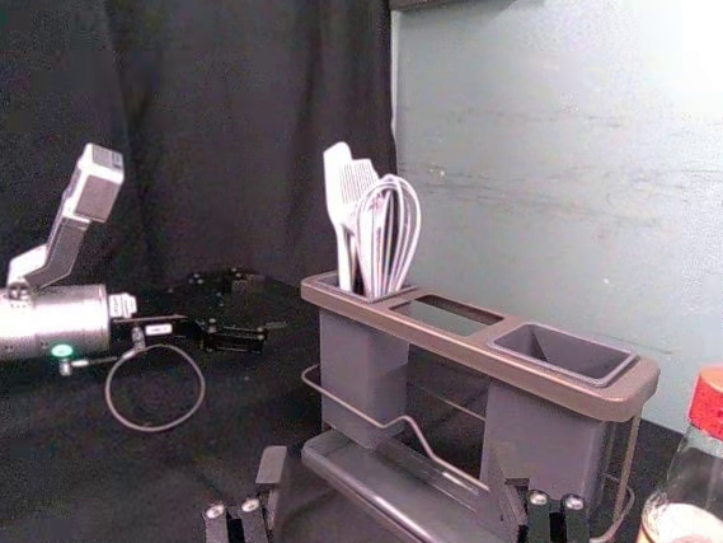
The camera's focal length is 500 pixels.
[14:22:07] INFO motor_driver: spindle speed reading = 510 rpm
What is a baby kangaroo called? A joey
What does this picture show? It shows a utensil holder with white kitchen utensils on a dark surface, with part of a robot arm to the left and a red-capped bottle at the right edge.
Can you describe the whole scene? A grey and brown utensil caddy stands on a dark surface, with a whisk and other pale utensils in its far compartment. On the left is a silver robotic arm with a black gripper in front of a black curtain, and a pale wall is behind on the right. A clear bottle with a red cap is partly visible at the right edge, and gripper fingers show at the bottom.
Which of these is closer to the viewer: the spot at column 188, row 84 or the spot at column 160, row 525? spot at column 160, row 525
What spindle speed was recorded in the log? 510 rpm
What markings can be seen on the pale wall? The wall has faint, dark horizontal scuffs or streaks.
